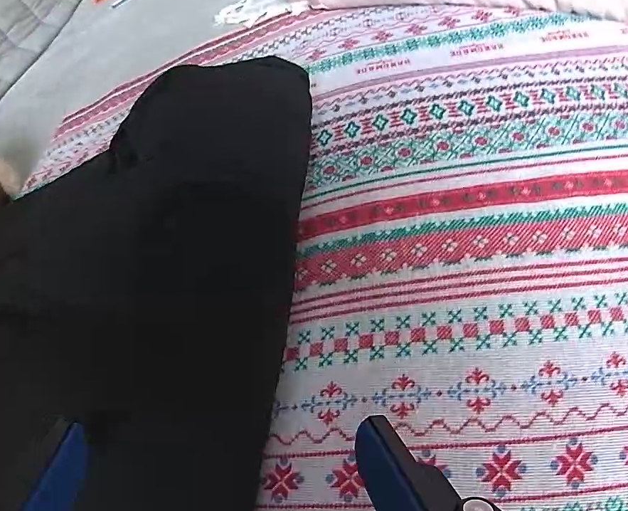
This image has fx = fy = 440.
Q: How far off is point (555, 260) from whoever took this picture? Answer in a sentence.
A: It's about 18.5 cm away.
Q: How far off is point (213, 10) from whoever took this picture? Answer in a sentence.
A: It's about 54.0 cm away.
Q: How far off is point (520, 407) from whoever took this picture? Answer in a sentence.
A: It's about 15.6 cm away.
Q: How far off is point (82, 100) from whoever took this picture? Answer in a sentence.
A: It's about 54.8 cm away.
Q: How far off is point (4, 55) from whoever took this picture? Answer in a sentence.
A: It's about 77.5 cm away.
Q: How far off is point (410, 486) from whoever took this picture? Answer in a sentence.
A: It's about 8.1 cm away.
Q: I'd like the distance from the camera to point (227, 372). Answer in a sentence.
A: It's about 18.7 cm away.
